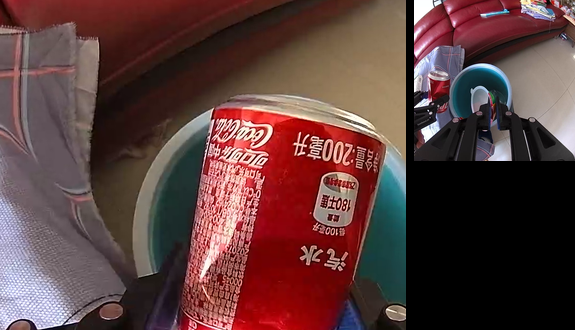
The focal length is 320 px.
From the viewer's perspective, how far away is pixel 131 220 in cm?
65.5

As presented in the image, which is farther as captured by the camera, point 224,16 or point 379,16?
point 379,16

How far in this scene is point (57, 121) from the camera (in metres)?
0.349

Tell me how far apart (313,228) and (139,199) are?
0.162m

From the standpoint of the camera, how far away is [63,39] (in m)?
0.350

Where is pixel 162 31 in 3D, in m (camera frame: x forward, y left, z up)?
(0.426, 0.063, 0.190)

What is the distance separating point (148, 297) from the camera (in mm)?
85

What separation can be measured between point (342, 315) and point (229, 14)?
50.8cm

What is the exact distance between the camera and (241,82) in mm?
845

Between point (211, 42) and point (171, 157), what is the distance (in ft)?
1.208

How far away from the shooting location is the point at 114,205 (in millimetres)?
670

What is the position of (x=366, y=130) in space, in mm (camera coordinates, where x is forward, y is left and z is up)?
(76, -43, 10)

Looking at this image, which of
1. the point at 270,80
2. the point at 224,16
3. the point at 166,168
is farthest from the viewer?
the point at 270,80

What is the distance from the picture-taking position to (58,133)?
1.142 feet

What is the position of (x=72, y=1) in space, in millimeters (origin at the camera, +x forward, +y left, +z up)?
(384, 194, 230)

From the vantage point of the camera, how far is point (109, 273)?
0.594 feet

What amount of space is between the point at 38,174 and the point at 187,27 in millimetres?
335

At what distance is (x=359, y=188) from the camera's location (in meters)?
0.077

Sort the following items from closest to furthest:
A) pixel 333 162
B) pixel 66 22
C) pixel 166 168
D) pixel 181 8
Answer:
1. pixel 333 162
2. pixel 166 168
3. pixel 66 22
4. pixel 181 8

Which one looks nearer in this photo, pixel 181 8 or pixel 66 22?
pixel 66 22

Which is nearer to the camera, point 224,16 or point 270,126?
point 270,126

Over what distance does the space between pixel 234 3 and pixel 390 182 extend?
0.389 meters
